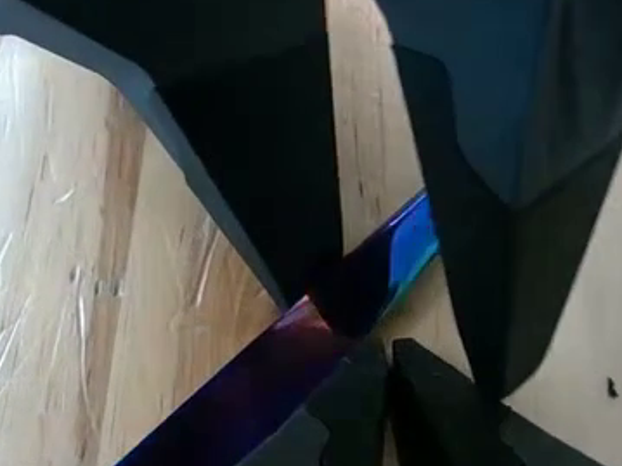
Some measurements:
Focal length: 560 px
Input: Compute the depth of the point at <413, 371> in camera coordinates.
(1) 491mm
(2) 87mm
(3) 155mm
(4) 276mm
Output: (2) 87mm
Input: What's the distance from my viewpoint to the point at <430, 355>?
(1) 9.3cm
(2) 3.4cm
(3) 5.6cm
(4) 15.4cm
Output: (1) 9.3cm
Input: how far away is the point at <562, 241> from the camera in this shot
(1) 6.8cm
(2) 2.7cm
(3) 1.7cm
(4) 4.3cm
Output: (1) 6.8cm
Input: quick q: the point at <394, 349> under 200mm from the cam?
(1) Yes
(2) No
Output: (1) Yes
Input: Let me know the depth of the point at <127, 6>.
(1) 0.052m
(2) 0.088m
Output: (2) 0.088m
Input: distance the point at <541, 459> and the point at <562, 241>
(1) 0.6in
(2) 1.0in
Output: (2) 1.0in
